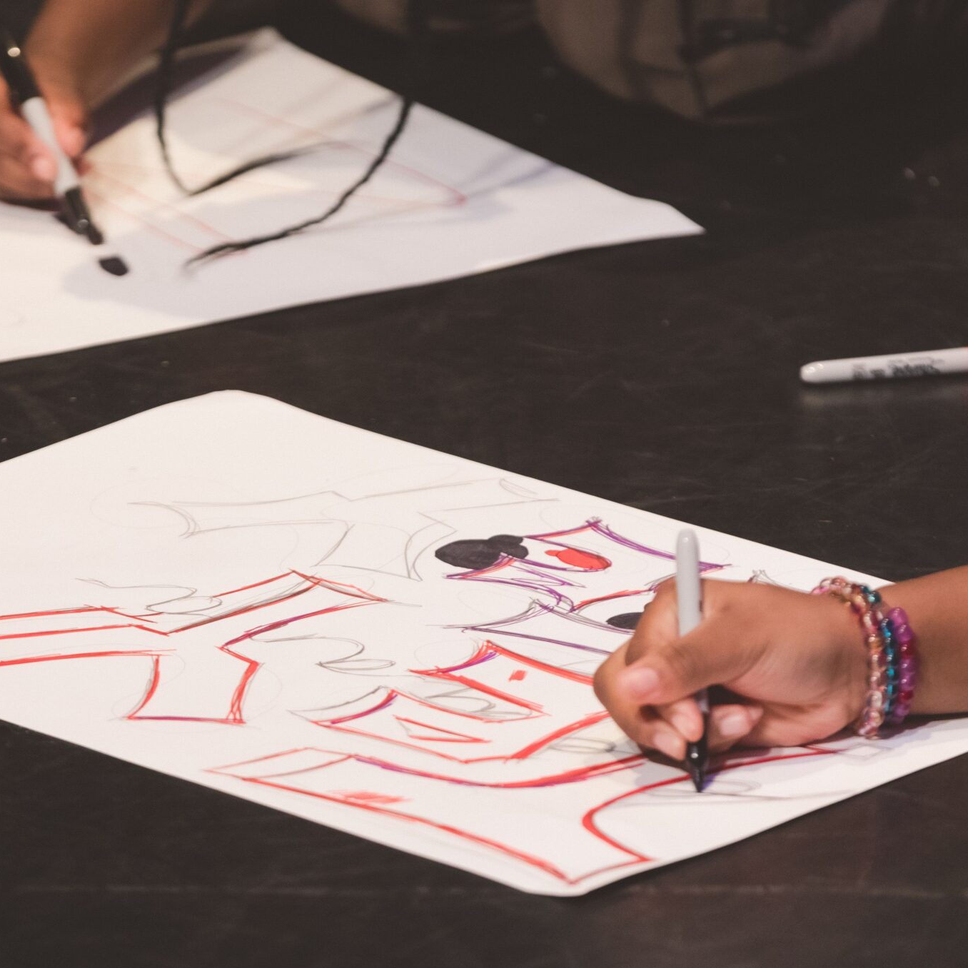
1. Looking at this photo, what's the depth of the sharpie marker at (934, 362)?
55.3 in.
2. The length of the beaded bracelet at (881, 654) is what?
2.4 in.
3. Length of the straight line joining the large white poster paper at (299, 634) and the sharpie marker at (934, 362)?
16.9 in.
4. What's the camera's distance to the beaded bracelet at (881, 654)?
43.6 in.
